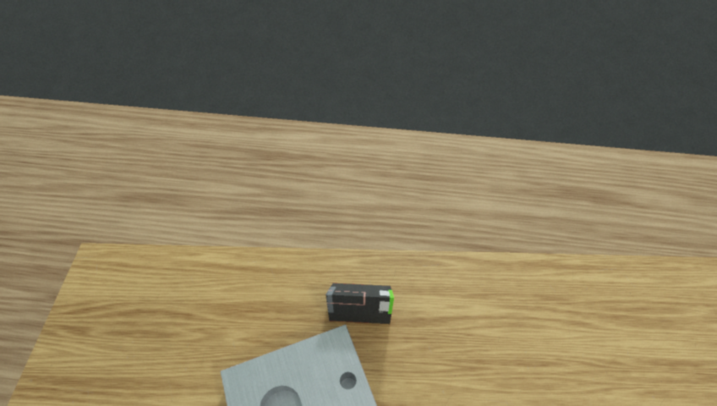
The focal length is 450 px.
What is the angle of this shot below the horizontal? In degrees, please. 54°.
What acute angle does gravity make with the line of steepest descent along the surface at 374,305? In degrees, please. 0°.
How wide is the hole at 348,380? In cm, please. 1.2 centimeters.
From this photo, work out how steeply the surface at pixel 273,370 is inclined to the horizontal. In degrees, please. 0°.
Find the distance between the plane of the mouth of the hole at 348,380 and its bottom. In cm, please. 1.6 centimeters.
